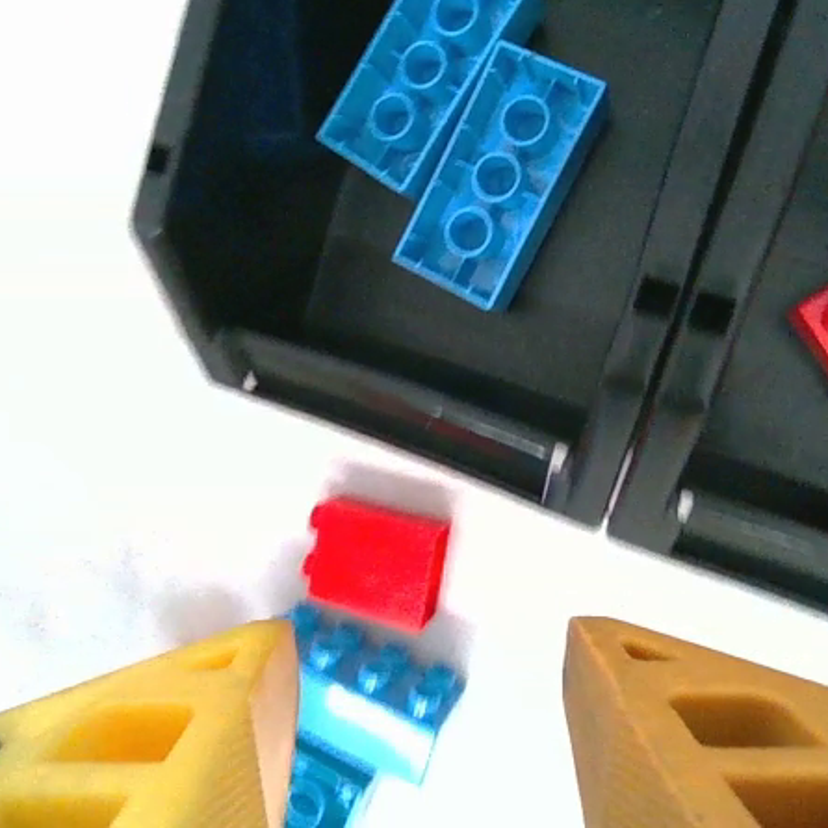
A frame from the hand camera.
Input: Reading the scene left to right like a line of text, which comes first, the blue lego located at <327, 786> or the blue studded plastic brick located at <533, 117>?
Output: the blue lego
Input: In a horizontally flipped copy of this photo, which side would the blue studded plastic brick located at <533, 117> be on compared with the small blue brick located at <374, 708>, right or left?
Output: left
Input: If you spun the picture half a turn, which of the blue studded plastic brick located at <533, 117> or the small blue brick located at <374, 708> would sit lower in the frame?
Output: the blue studded plastic brick
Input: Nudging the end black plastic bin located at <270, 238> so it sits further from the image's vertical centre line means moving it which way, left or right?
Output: left
